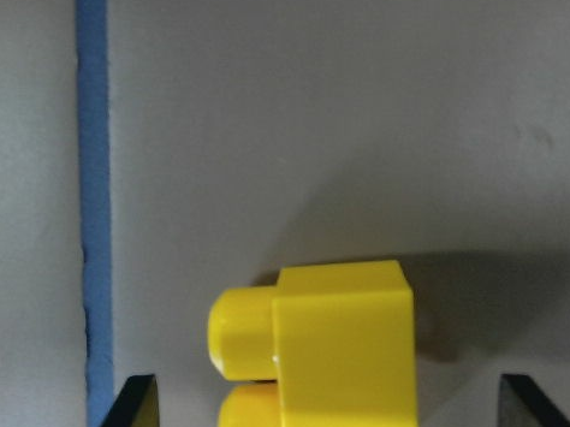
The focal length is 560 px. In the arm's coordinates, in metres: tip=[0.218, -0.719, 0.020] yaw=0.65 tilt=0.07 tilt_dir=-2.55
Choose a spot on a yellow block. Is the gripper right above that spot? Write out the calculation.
Yellow block: pixel (316, 371)
Spot straight below the gripper: (332, 386)
Gap right in the picture ≈ -0.005 m
Gap up in the picture ≈ 0.009 m
Picture right, in the arm's axes = (cos(yaw), sin(yaw)) = (cos(0.65), sin(0.65)) = (0.796, 0.605)
Picture up, in the arm's axes = (-sin(yaw), cos(yaw)) = (-0.605, 0.796)
Move = gap right * picture right + gap up * picture up = -0.005 * (0.796, 0.605) + 0.009 * (-0.605, 0.796) = (-0.009, 0.004) m
Target = tip + move = (0.218, -0.719) + (-0.009, 0.004) = (0.209, -0.715) m
Length of the move = sqrt((-0.009)^2 + 0.004^2) = 0.010 m
Lined up (within 0.02 m)? 0.010 < 0.02, so yes
